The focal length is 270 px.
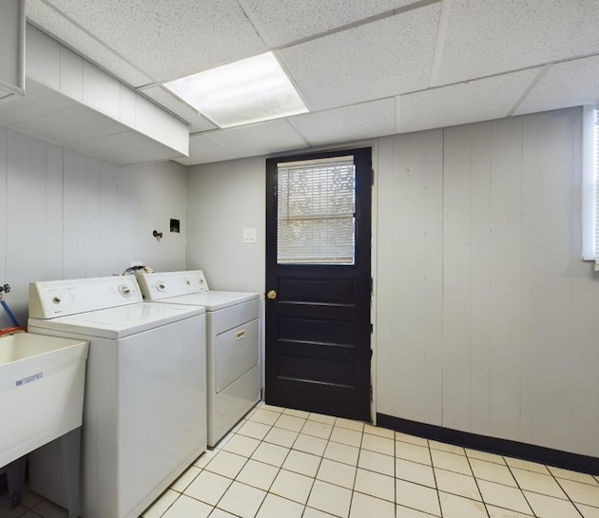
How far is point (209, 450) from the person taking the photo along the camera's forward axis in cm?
181

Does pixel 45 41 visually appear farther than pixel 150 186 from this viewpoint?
No

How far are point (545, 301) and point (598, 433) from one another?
2.70 ft

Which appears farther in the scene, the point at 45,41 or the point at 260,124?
the point at 260,124

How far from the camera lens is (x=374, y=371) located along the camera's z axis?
84.2 inches

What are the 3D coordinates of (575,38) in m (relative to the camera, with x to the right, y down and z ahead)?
(1.16, -0.93, 1.14)

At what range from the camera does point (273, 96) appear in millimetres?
1642

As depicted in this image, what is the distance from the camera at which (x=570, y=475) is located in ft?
5.35

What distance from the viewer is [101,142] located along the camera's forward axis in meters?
1.66

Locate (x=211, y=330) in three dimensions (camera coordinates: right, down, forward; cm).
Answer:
(-60, 48, 183)

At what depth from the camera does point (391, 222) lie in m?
2.10

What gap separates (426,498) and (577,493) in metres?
0.85

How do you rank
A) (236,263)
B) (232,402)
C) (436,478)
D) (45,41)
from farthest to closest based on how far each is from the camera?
(236,263) > (232,402) > (436,478) > (45,41)

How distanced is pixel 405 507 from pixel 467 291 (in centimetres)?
133

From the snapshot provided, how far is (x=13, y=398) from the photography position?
1.00m

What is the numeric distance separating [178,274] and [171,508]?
156cm

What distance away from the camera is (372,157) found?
84.6 inches

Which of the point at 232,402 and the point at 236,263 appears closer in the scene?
the point at 232,402

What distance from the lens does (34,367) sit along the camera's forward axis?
1060 mm

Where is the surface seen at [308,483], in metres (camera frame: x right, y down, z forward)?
(0.05, 1.28, 1.55)

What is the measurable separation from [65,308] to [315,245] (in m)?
1.69

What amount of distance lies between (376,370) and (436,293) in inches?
29.9

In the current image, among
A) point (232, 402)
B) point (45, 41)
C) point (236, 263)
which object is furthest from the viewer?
point (236, 263)
